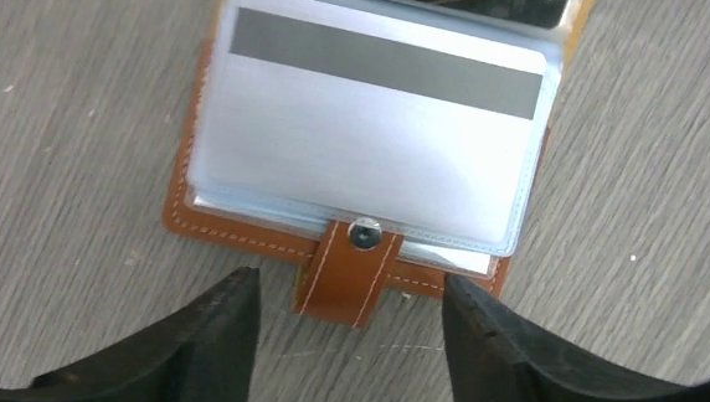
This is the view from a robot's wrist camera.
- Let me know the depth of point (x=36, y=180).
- 16.5 centimeters
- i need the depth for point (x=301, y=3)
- 14.6 centimeters
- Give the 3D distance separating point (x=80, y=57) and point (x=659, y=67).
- 17.3 centimeters
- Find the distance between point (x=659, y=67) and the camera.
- 15.9 centimeters
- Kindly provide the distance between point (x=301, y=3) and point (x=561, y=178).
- 9.2 centimeters
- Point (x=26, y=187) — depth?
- 16.5 centimeters
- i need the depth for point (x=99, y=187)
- 16.5 centimeters
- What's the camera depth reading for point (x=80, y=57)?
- 16.1 centimeters
